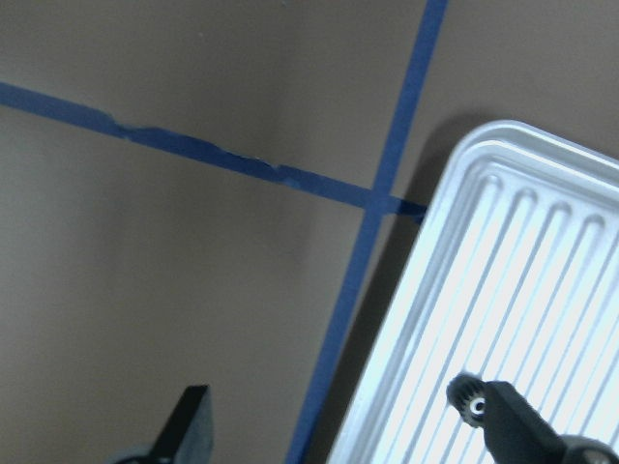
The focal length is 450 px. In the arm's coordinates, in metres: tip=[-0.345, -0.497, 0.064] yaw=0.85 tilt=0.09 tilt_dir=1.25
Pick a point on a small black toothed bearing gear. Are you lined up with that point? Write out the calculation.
Small black toothed bearing gear: at (465, 391)
Spot straight below the gripper: (324, 334)
Offset right in the image ≈ 0.073 m
Offset up in the image ≈ -0.032 m
Image right, in the arm's axes = (cos(yaw), sin(yaw)) = (cos(0.85), sin(0.85)) = (0.660, 0.751)
Image up, in the arm's axes = (-sin(yaw), cos(yaw)) = (-0.751, 0.660)
Move = offset right · image right + offset up · image up = 0.073 · (0.660, 0.751) + (-0.032) · (-0.751, 0.660) = (0.072, 0.034) m
New position = tip + move = (-0.345, -0.497) + (0.072, 0.034) = (-0.273, -0.463) m
Length of the move = √(0.072² + 0.034²) = 0.080 m
Lined up (within 0.02 m)? 0.080 ≥ 0.02, so no
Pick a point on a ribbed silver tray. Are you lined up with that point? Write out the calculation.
Ribbed silver tray: at (506, 295)
Spot straight below the gripper: (324, 334)
Offset right in the image ≈ 0.095 m
Offset up in the image ≈ 0.018 m
Image right, in the arm's axes = (cos(yaw), sin(yaw)) = (cos(0.85), sin(0.85)) = (0.660, 0.751)
Image up, in the arm's axes = (-sin(yaw), cos(yaw)) = (-0.751, 0.660)
Move = offset right · image right + offset up · image up = 0.095 · (0.660, 0.751) + 0.018 · (-0.751, 0.660) = (0.049, 0.083) m
New position = tip + move = (-0.345, -0.497) + (0.049, 0.083) = (-0.296, -0.414) m
Length of the move = √(0.049² + 0.083²) = 0.096 m
Lined up (within 0.02 m)? 0.096 ≥ 0.02, so no
